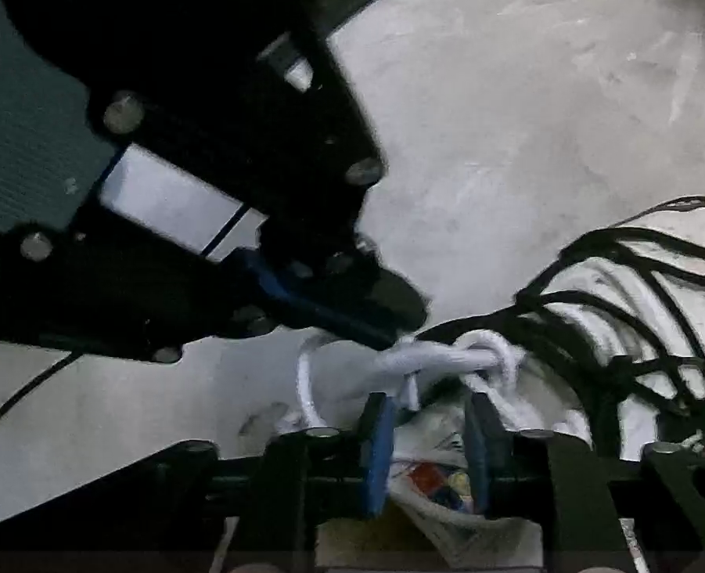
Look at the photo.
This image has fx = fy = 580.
distance from pixel <587, 545> to pixel <541, 185> in inches?
Answer:
12.0in
please estimate depth for pixel <475, 229>
I need it in inches.
Answer:
13.2in
Compute the norm of the vector from pixel <255, 378> to pixel <475, 229>. I need it in inches.
Answer:
6.1in
What's the depth of pixel <541, 185> in this frame in inches?
Answer:
13.2in
